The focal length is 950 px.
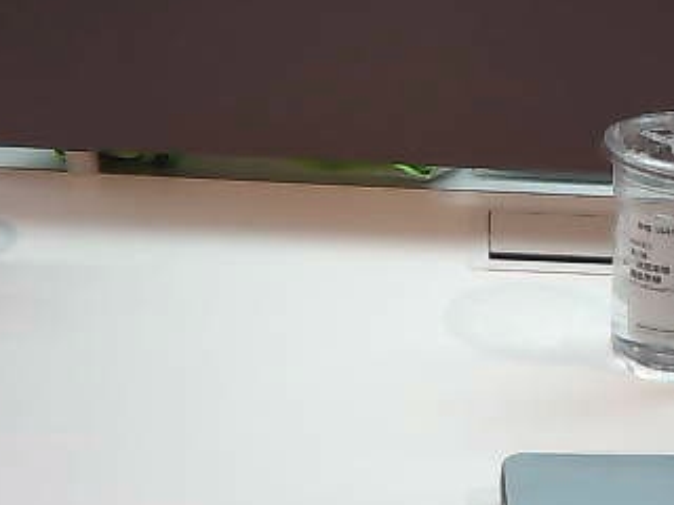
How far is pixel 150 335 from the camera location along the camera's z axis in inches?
20.89

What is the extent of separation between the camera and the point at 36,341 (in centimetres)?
52.6

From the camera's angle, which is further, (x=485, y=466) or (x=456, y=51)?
(x=456, y=51)

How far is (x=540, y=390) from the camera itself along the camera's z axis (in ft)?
1.527

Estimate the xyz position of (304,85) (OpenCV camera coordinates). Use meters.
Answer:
(-0.023, -0.124, 0.727)

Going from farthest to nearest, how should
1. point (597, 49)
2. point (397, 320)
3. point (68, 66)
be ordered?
point (68, 66) → point (597, 49) → point (397, 320)

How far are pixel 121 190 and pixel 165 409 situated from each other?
31.7 centimetres

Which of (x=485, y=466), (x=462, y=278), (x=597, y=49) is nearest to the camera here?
(x=485, y=466)

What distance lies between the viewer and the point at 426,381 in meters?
0.477

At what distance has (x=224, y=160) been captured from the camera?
0.777 m

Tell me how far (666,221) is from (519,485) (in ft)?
0.501

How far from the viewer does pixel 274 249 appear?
63.8 centimetres

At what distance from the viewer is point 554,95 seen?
0.698 metres

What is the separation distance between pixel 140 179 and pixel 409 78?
22.1cm

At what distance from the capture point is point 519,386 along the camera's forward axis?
1.543 feet

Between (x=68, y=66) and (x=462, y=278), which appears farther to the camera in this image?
(x=68, y=66)

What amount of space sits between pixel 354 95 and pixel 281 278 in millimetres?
192

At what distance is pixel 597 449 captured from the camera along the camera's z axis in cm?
41.7

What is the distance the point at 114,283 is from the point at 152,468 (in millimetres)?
195

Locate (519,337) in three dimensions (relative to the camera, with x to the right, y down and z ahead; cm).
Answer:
(10.0, 4.7, 51.8)

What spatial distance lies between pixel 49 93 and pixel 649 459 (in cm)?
55.3

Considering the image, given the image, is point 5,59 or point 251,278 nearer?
point 251,278

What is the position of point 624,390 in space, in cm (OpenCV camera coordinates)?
(14.3, 6.9, 46.3)
